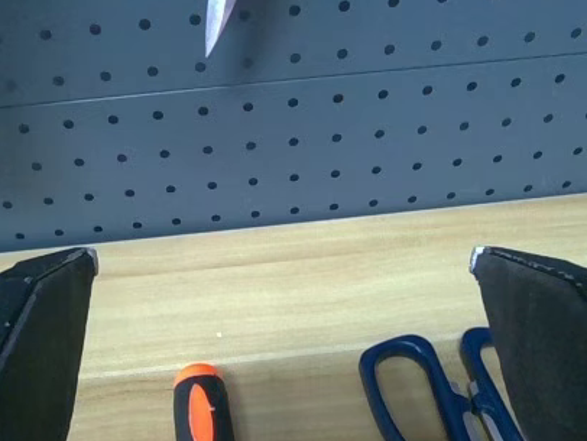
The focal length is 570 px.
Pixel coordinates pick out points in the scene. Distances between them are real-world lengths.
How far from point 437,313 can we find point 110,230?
19.5 centimetres

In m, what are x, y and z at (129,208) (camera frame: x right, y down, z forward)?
(-0.099, -0.007, 0.336)

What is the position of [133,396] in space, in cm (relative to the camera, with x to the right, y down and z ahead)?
(-7.3, 8.1, 25.6)

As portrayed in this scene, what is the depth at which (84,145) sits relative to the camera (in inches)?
11.96

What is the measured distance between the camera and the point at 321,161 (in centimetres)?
32.9

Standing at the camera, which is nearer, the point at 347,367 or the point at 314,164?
the point at 347,367

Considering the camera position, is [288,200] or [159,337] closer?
[159,337]

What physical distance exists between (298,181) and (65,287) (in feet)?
0.848

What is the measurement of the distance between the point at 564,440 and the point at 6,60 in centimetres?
27.9

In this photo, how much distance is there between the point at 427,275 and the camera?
0.311m

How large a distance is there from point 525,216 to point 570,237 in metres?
0.028

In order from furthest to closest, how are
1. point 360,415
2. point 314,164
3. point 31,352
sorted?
point 314,164 → point 360,415 → point 31,352

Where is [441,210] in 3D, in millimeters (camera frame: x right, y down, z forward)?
(93, -7, 371)

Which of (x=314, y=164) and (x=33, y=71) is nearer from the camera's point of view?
(x=33, y=71)

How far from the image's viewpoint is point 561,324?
8.3 cm

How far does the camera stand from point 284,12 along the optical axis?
27.3 cm

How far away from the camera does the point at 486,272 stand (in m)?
0.107

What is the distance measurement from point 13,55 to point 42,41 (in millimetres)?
17

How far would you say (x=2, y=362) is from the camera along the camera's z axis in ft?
0.207

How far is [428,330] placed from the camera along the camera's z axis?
0.285 metres

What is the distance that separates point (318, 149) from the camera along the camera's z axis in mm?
324

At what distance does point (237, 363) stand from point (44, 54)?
178mm

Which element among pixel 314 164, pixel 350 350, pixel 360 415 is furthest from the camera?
pixel 314 164
